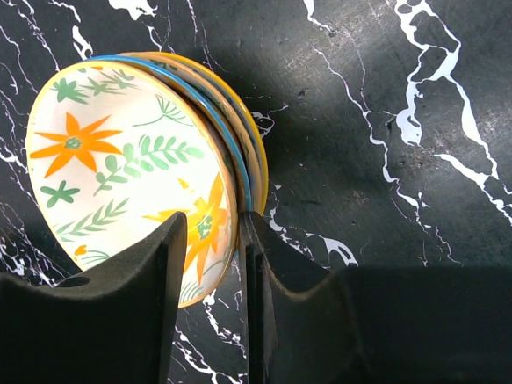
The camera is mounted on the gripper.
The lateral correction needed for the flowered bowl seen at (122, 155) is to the left.
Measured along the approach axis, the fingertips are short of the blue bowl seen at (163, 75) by 3.5 centimeters.
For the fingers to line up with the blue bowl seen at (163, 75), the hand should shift 1.8 centimeters left.
